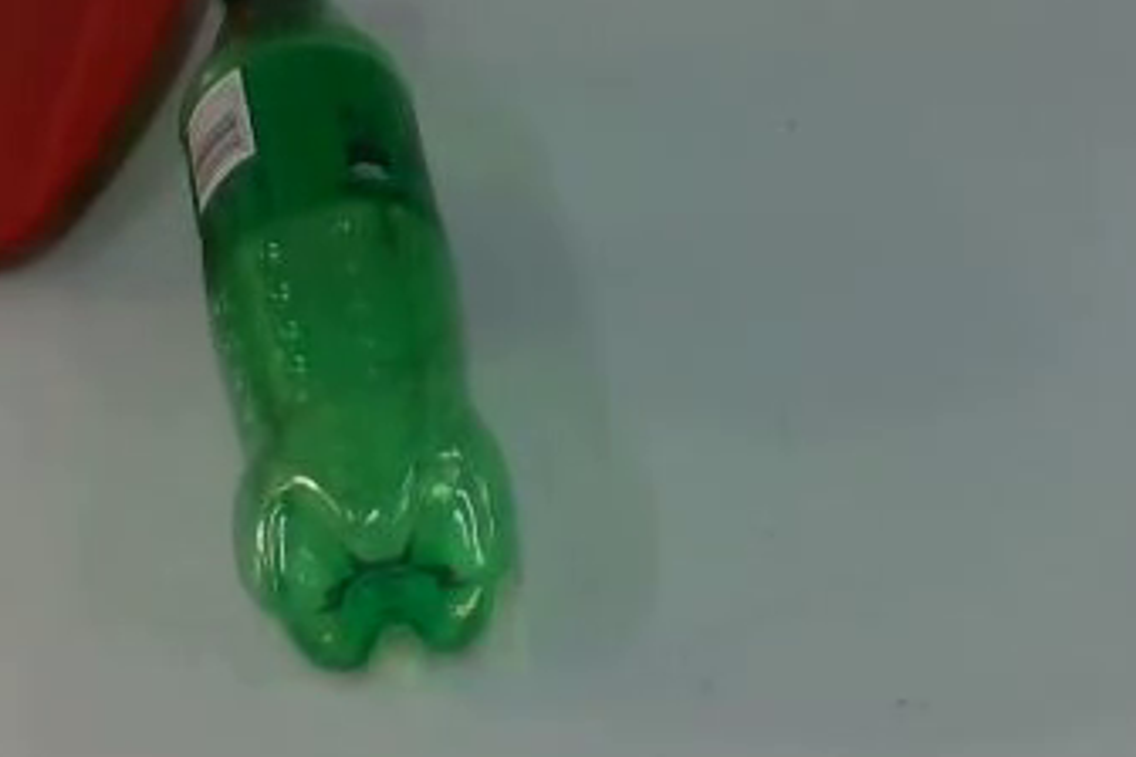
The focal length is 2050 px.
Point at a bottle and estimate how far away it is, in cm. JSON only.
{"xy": [373, 511], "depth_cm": 44.7}
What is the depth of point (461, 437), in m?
0.464
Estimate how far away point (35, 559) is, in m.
0.497
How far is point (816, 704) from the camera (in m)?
0.467
